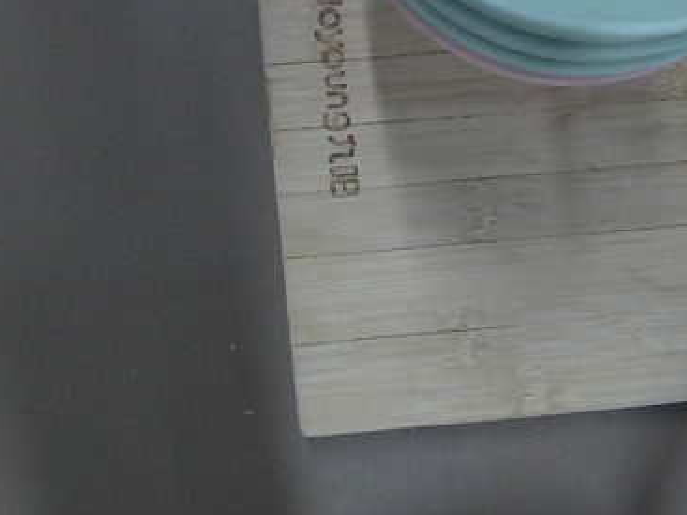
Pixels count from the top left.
camera depth of the point at (187, 202): 12.5 inches.
camera-to-point at (609, 133) distance: 11.6 inches.
the point at (64, 183) distance to camera: 12.6 inches.
